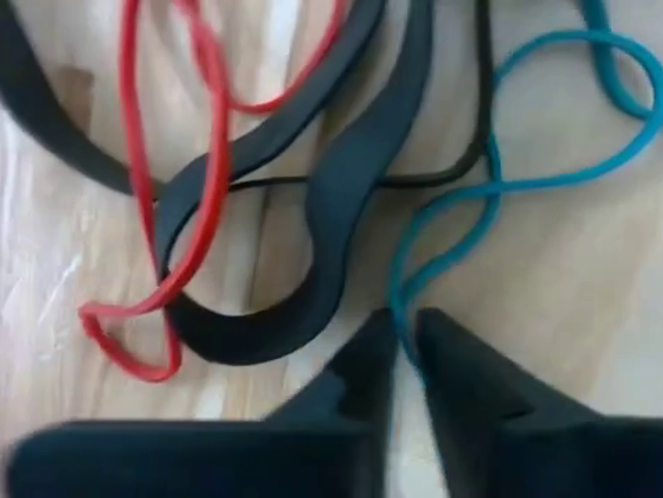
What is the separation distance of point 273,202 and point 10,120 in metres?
0.066

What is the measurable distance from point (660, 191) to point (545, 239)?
2.6 centimetres

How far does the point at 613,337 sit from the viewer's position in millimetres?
101

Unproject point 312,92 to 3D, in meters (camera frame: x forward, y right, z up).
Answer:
(0.090, -0.004, 0.031)

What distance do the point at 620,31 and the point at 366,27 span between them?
0.051 metres

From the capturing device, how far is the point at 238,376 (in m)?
0.119

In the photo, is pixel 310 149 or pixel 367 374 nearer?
pixel 367 374

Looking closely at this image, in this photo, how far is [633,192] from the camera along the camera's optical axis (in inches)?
3.65

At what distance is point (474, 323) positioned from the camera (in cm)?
10.6

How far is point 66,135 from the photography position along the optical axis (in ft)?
0.351

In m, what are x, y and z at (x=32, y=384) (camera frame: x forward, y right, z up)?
(0.131, -0.082, -0.038)

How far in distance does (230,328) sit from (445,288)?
0.050 m

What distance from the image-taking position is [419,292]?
0.346 feet

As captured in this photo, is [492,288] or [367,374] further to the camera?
[492,288]

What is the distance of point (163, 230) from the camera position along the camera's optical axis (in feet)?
0.302

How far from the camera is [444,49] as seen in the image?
92mm

